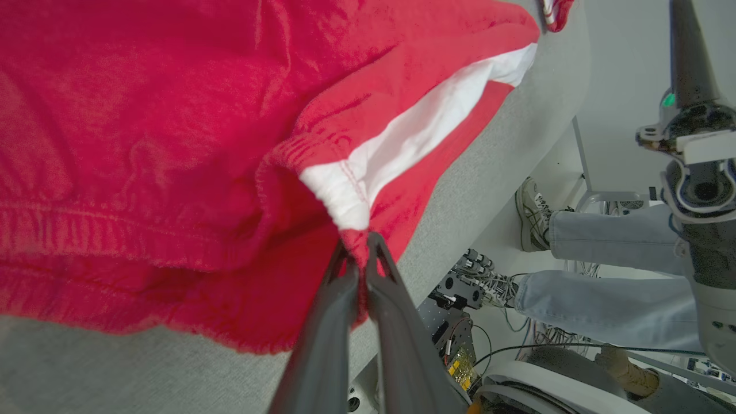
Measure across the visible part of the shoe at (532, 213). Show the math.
True size ~ 10.2 cm
Edge pixels: (519, 216), (551, 211)
Size in pixels = sqrt((551 - 519)**2 + (216 - 211)**2) = 32 px
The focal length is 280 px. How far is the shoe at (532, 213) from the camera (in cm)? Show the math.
Distance from the camera = focal length * true size / size in pixels = 280 * 10.2 / 32 = 89.2 cm
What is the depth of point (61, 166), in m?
0.104
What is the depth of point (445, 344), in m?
0.573
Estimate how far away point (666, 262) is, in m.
0.668
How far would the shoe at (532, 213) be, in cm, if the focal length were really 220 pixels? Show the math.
Distance from the camera = focal length * true size / size in pixels = 220 * 10.2 / 32 = 70.1 cm
